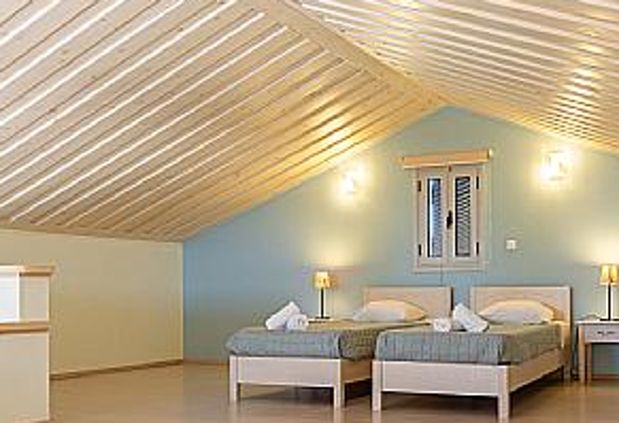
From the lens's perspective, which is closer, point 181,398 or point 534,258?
point 181,398

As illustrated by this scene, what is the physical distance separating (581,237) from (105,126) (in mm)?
4322

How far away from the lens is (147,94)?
6.51 meters

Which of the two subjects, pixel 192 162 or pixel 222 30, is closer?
pixel 222 30

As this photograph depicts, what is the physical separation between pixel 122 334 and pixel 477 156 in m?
4.15

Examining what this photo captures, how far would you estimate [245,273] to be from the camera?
375 inches

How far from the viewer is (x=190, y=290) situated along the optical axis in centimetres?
990

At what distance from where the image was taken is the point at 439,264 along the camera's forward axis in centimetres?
845

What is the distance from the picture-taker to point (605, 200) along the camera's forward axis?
7.61m

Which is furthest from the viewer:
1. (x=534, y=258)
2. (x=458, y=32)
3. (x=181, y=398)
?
(x=534, y=258)

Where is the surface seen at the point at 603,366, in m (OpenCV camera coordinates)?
(2.74, 1.45, 7.40)

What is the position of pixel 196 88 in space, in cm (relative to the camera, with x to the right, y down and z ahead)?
(-82, -91, 660)

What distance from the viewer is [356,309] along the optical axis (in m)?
8.81

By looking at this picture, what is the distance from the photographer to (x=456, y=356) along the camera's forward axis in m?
5.50

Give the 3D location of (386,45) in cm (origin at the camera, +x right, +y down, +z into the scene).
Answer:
(54, -113, 584)

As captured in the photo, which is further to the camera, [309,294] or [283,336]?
[309,294]

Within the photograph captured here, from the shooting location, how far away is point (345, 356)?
603 centimetres

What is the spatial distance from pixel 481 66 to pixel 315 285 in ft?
13.6

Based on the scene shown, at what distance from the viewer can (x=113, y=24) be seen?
18.2ft

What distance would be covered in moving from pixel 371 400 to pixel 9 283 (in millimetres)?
2683

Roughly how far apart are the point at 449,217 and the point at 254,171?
2.02 metres

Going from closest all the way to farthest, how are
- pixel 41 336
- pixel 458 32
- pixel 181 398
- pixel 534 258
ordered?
1. pixel 458 32
2. pixel 41 336
3. pixel 181 398
4. pixel 534 258

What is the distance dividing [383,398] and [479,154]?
290 centimetres
